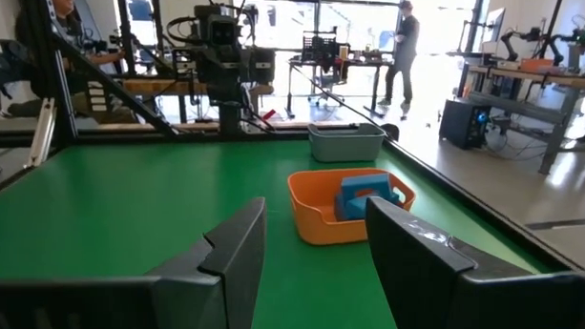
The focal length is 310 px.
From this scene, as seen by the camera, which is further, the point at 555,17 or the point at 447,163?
the point at 555,17

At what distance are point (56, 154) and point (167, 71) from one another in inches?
47.98

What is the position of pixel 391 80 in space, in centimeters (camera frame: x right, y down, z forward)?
(134.7, -113.9, 418.1)

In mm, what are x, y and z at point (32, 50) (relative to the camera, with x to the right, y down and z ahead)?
(-513, -226, 607)

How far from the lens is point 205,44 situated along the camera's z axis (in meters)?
0.553

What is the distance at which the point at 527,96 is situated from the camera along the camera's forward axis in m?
3.314

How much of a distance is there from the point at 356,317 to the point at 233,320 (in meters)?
0.252

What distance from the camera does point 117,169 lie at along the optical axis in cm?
57.0

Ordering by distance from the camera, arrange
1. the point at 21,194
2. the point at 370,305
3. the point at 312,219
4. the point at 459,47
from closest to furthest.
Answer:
the point at 370,305 < the point at 312,219 < the point at 21,194 < the point at 459,47

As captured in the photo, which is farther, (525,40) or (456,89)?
(456,89)

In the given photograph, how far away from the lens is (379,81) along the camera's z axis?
4.388 meters

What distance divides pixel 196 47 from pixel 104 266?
0.377 meters

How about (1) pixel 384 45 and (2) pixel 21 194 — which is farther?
(1) pixel 384 45

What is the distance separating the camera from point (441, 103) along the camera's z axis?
13.627ft

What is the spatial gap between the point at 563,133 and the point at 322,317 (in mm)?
3421

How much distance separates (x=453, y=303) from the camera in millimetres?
62

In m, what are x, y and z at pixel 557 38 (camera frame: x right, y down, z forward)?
(2.567, -1.217, 2.944)

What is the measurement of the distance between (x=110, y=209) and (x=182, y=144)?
0.296 meters

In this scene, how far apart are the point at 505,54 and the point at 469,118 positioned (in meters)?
0.975

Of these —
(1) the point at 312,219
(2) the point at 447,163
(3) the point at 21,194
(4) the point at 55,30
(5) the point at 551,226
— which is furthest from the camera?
(2) the point at 447,163

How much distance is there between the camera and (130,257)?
0.344m

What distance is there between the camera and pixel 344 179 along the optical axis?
0.409 metres

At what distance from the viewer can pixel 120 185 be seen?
508mm
